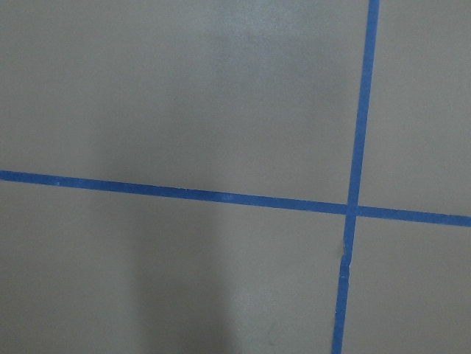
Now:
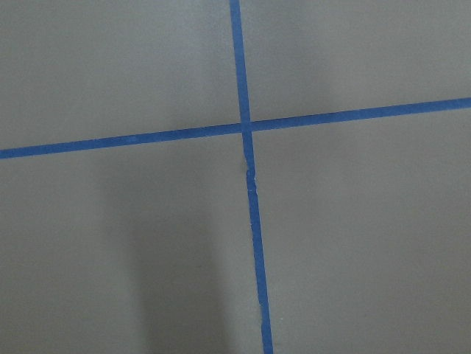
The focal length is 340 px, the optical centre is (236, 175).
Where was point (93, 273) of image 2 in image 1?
[156, 330]
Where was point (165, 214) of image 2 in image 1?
[246, 284]
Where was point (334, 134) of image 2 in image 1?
[443, 237]
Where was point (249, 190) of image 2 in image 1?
[341, 277]
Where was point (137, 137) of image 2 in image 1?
[232, 196]
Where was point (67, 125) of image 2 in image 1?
[159, 167]
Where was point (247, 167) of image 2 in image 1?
[344, 252]
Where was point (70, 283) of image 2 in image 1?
[129, 334]
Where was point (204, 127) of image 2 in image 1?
[306, 201]
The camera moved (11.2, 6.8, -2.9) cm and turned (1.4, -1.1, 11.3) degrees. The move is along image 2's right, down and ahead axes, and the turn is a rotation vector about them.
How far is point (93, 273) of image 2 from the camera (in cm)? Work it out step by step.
Match in image 1: (156, 330)
Lens distortion: small
Corrected for the turn = (156, 330) rotated by (-1.4, 1.1, -11.3) degrees = (195, 352)
Parallax in x = 195 - 93 = 102 px
Pixels from centre = 195 - 236 = -41 px
Depth = (focal length * move right - pixels from centre * move ahead) / parallax = (340 * 11.2 - (-41) * (-2.9)) / 102 = (3808 - 118.9) / 102 = 3689.1 / 102 = 36.2 cm
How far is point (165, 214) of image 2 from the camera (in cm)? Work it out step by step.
Match in image 1: (246, 284)
Lens distortion: small
Corrected for the turn = (246, 284) rotated by (-1.4, 1.1, -11.3) degrees = (275, 289)
Parallax in x = 275 - 165 = 110 px
Pixels from centre = 275 - 236 = 39 px
Depth = (focal length * move right - pixels from centre * move ahead) / parallax = (340 * 11.2 - 39 * (-2.9)) / 110 = (3808 - (-113.1)) / 110 = 3921.1 / 110 = 35.6 cm
